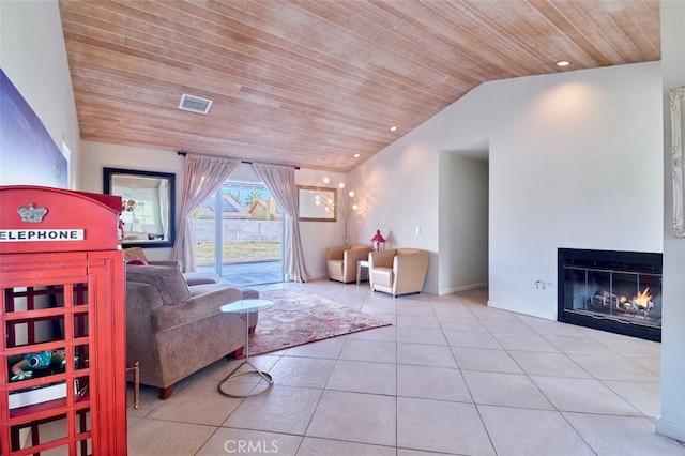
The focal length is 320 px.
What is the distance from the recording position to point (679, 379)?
5.91ft

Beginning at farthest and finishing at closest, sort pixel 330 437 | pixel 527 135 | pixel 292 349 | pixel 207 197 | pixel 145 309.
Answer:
pixel 207 197 > pixel 527 135 > pixel 292 349 > pixel 145 309 > pixel 330 437

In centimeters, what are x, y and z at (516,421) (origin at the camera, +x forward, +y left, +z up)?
(196, -108, -120)

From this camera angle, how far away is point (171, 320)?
7.18 feet

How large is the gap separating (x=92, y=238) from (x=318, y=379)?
6.46ft

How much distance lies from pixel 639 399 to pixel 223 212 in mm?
5979

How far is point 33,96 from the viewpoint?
1880mm

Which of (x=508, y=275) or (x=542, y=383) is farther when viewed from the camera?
(x=508, y=275)

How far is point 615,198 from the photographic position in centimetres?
355

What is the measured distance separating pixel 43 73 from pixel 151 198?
10.9 feet

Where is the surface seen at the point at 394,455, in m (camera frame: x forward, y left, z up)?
(1.66, -0.27, -1.20)

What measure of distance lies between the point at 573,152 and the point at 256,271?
18.8ft

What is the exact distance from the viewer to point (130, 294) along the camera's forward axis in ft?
7.00

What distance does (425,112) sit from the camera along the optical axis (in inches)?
207

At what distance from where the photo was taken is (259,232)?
6523 mm

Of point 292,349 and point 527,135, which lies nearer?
point 292,349

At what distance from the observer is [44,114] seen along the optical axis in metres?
2.15

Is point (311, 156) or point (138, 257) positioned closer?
point (138, 257)

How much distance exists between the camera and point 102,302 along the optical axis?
1026 millimetres

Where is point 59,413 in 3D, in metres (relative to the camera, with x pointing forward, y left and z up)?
(1.00, 0.90, -0.59)

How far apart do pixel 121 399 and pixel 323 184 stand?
626 centimetres

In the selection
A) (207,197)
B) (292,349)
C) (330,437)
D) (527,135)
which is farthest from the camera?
(207,197)

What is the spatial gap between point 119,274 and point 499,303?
4756 mm
